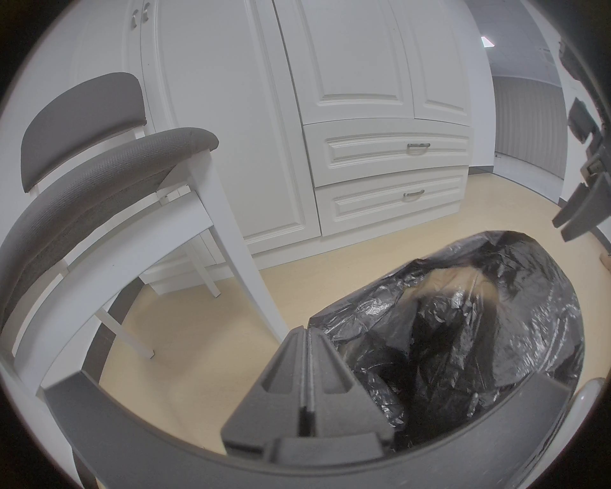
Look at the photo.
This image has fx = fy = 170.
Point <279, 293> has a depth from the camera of 0.52 metres.
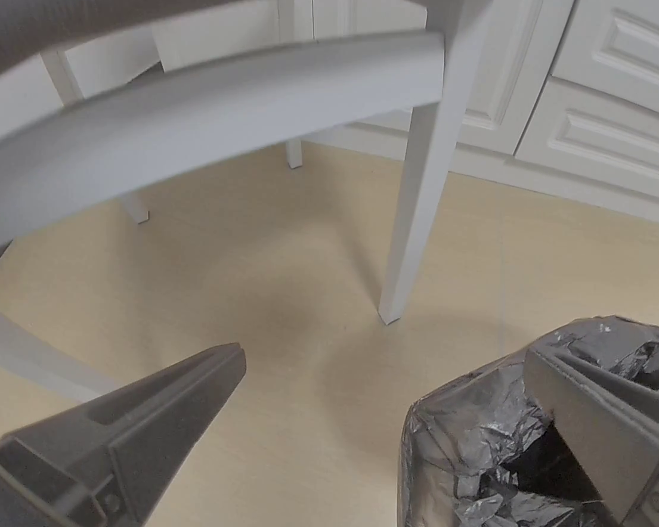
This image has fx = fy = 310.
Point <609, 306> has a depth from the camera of 0.41 metres.
